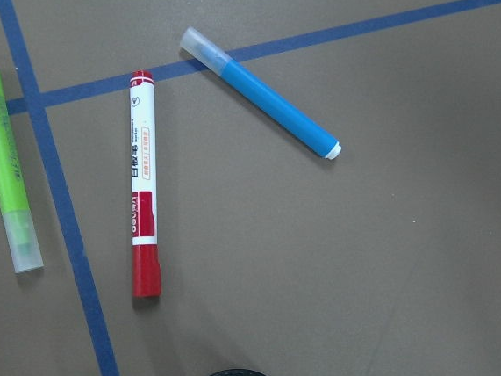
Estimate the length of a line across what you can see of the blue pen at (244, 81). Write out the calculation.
Actual size ≈ 13.3 cm
Edges: (184, 34), (337, 154)
Size in the image = √((337 − 184)² + (154 − 34)²) = 194 px
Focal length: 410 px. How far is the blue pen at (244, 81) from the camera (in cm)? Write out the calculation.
Depth = focal length × actual size / size in the image = 410 × 13.3 / 194 = 28.1 cm
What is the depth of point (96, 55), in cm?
27.5
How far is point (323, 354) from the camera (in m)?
0.270
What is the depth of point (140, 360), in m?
0.250
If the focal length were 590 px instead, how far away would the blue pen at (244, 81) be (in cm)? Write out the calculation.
Depth = focal length × actual size / size in the image = 590 × 13.3 / 194 = 40.4 cm
